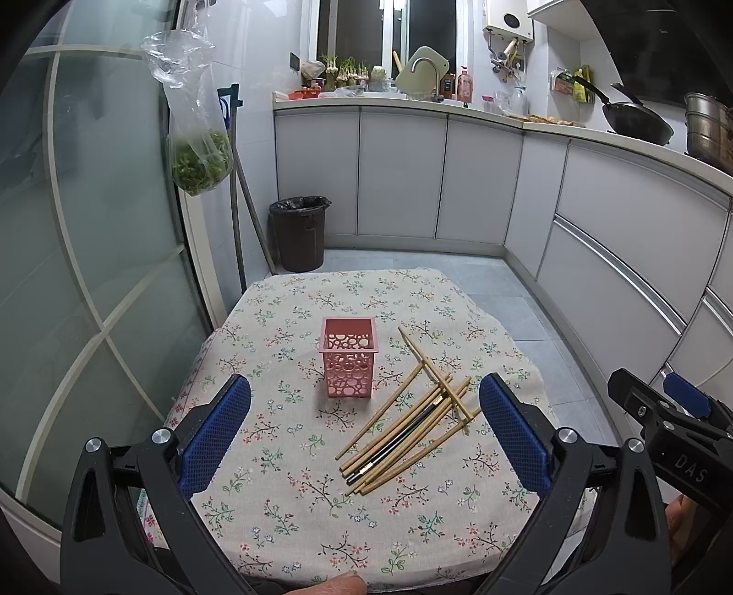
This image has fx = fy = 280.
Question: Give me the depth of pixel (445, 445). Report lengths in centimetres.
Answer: Around 34.9 centimetres.

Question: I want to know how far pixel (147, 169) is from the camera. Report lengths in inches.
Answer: Around 12.8 inches.

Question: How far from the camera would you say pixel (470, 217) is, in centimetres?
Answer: Around 136.7 centimetres.

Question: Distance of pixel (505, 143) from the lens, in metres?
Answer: Around 1.123 metres.

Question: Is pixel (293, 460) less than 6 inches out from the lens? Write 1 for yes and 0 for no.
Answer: 0

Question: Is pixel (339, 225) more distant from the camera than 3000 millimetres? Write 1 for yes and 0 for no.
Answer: 0

